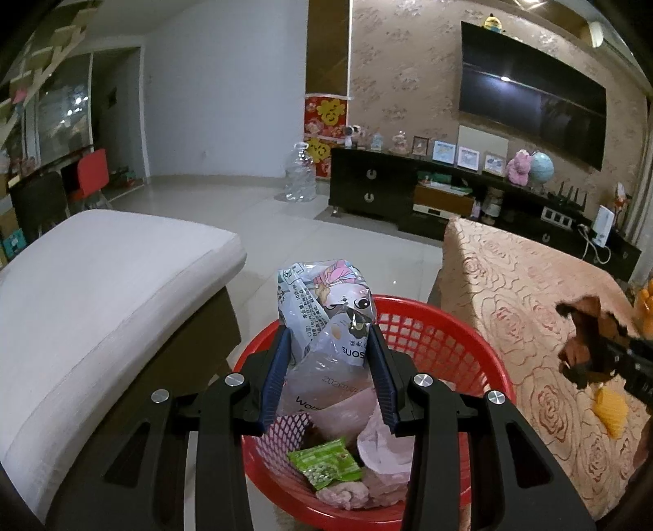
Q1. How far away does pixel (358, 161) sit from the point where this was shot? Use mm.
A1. 1304 mm

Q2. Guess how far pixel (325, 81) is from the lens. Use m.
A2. 1.44 m

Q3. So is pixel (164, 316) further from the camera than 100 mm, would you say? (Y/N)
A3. Y

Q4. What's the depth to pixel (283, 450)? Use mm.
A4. 197 mm

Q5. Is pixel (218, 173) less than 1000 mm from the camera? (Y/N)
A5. N

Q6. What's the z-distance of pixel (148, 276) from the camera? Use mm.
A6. 304 mm

